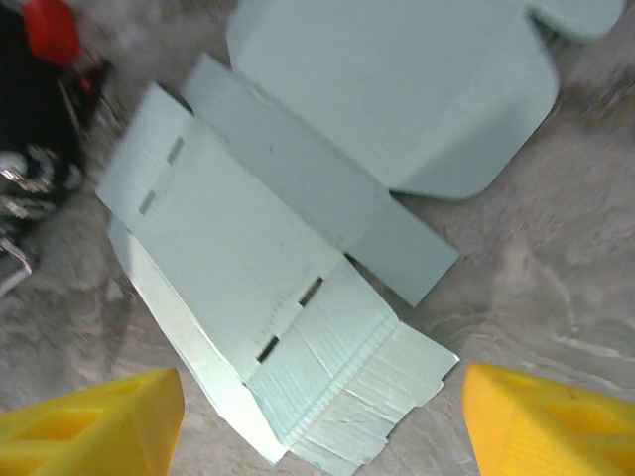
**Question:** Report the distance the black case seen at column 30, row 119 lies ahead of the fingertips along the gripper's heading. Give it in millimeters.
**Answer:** approx. 268 millimeters

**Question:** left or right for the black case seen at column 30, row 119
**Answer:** left

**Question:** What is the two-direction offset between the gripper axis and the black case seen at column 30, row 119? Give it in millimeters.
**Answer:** 245 millimeters to the left; 25 millimeters up

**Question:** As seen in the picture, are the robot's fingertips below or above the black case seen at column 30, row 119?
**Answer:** below

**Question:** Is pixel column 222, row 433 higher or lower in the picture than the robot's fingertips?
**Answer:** lower

